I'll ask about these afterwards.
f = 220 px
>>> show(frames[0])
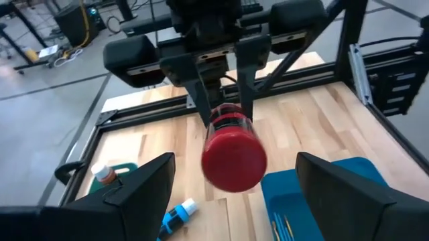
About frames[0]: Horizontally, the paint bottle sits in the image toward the left.
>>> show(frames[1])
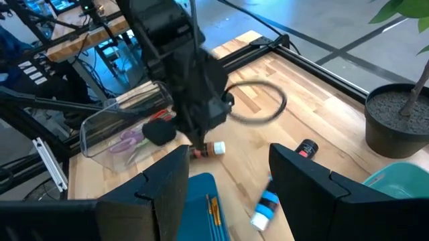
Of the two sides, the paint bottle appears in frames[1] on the right.
